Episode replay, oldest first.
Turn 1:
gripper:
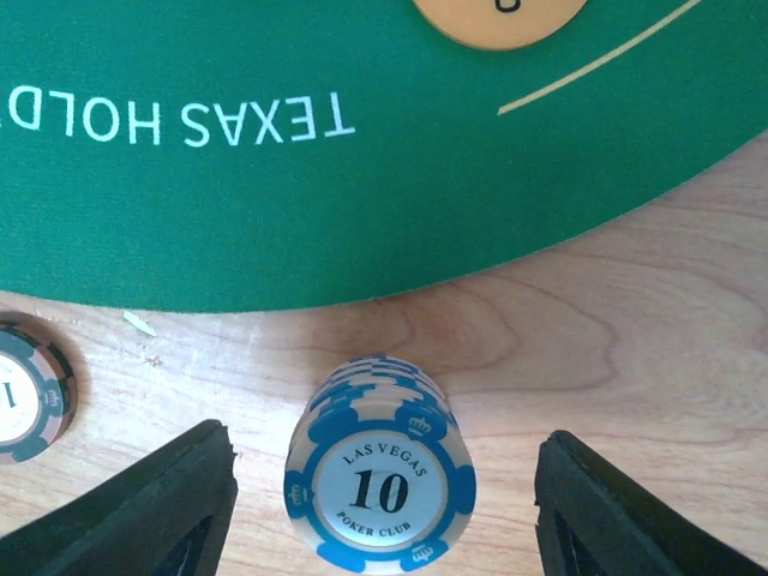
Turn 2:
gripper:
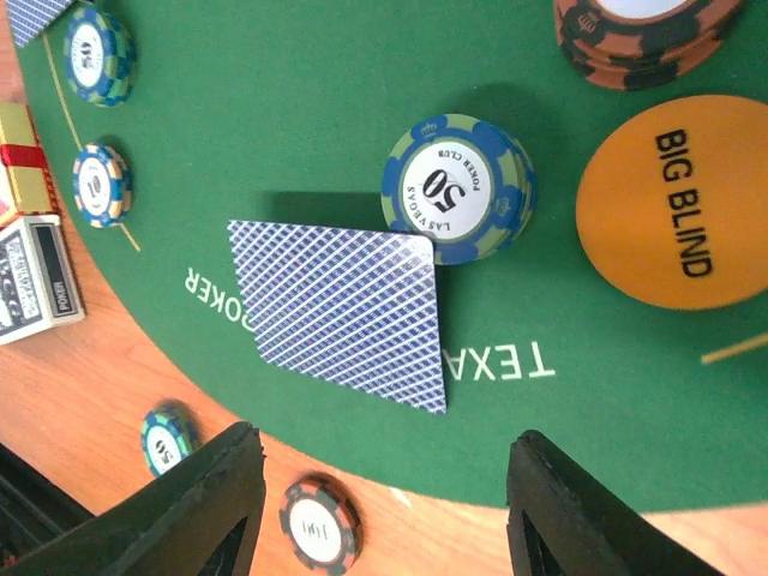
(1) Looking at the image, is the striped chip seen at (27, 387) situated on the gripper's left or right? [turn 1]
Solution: I'm going with left.
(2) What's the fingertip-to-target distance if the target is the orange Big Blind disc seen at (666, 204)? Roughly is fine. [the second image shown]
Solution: Close to 0.09 m.
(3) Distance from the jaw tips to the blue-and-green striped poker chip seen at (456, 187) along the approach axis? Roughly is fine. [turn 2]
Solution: Around 0.05 m to go.
